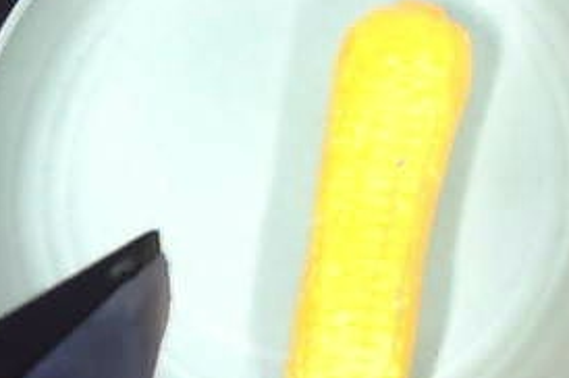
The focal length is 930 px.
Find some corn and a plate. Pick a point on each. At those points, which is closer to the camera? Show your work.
Corn: pixel (403, 61), depth ~ 25.9 cm
Plate: pixel (150, 96), depth ~ 29.5 cm
Depths: 25.9 < 29.5
Answer: corn
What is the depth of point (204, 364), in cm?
27.6
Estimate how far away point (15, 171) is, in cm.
27.9
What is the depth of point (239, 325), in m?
0.278
